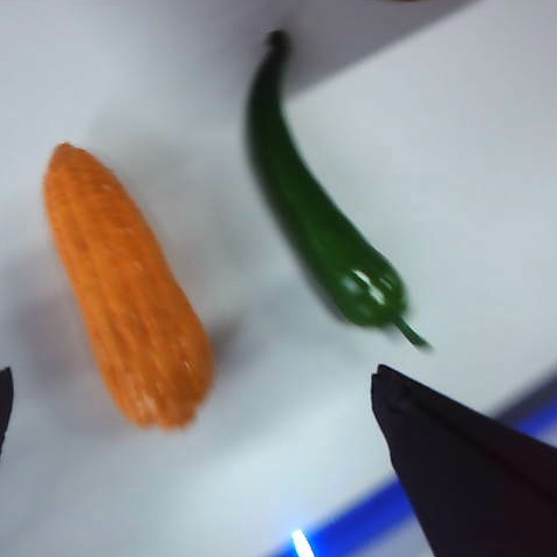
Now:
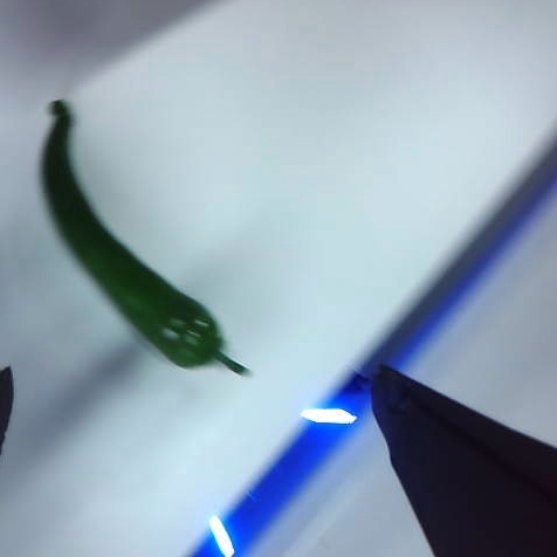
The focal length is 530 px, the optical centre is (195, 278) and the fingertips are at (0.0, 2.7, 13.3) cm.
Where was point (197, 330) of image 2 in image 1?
[381, 289]
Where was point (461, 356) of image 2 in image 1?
out of view
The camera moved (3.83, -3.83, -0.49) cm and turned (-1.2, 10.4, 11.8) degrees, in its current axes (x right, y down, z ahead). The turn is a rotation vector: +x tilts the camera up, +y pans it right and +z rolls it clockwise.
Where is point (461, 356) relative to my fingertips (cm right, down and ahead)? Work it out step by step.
Match in image 1: out of view, so can't triangulate
Estimated depth ≈ 31.4 cm
Right of the camera = (x − centre x) × depth / focal length = (461 − 195) × 31.4 / 530 = 15.8 cm
Down from the camera = (y − centre y) × depth / focal length = (356 − 278) × 31.4 / 530 = 4.6 cm
From the fingertips = (right, down, depth) − fingertips = (15.8, 4.6, 31.4) − (0.0, 2.7, 13.3) = (15.8, 1.9, 18.1) cm
Between the fingers? no
